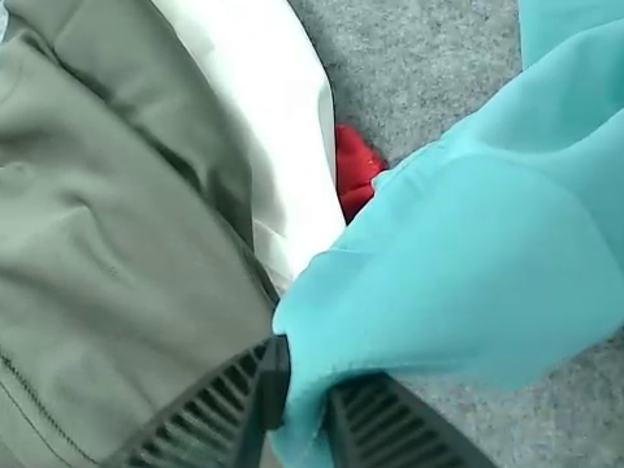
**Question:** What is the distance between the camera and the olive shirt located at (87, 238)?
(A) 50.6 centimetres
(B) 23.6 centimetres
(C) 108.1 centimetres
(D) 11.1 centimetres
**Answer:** (B) 23.6 centimetres

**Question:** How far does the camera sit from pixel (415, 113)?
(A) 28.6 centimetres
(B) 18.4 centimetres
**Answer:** (A) 28.6 centimetres

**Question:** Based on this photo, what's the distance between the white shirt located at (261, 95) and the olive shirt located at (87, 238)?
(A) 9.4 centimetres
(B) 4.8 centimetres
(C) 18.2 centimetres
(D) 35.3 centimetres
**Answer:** (A) 9.4 centimetres

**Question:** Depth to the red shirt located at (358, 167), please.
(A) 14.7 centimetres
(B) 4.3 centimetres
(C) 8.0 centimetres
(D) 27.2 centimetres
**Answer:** (D) 27.2 centimetres

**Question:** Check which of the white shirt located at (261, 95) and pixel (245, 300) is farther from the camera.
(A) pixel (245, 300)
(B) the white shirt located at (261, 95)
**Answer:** (B) the white shirt located at (261, 95)

